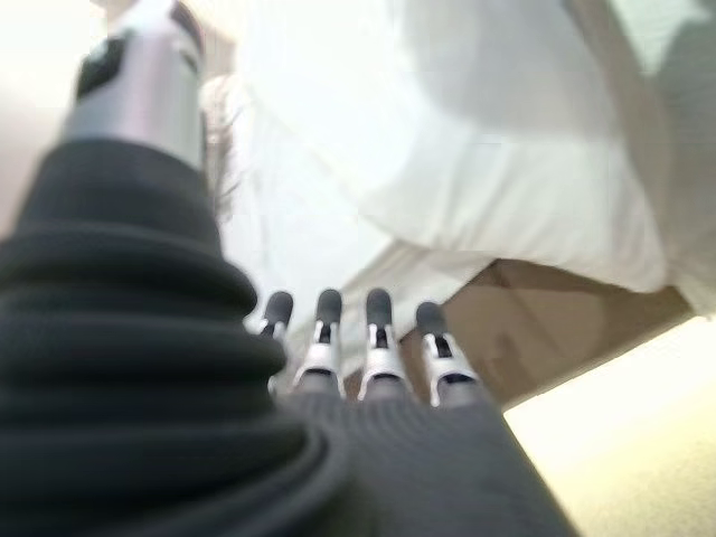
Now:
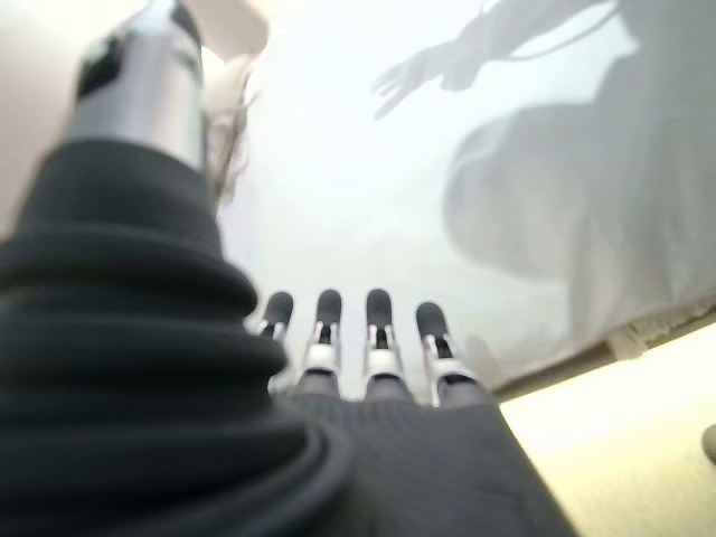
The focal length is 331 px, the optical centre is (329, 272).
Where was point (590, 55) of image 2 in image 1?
out of view
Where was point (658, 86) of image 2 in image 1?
out of view
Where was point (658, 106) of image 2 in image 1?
out of view
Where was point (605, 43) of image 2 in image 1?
out of view
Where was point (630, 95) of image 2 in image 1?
out of view
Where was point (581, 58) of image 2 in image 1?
out of view
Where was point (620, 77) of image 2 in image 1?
out of view
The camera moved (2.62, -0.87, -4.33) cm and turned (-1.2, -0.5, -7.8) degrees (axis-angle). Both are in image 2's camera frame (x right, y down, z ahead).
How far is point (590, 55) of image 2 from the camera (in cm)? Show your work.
In image 1: out of view, so can't triangulate
Depth ≈ 25.6 cm
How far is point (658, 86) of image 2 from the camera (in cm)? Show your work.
In image 1: out of view, so can't triangulate
Depth ≈ 23.1 cm
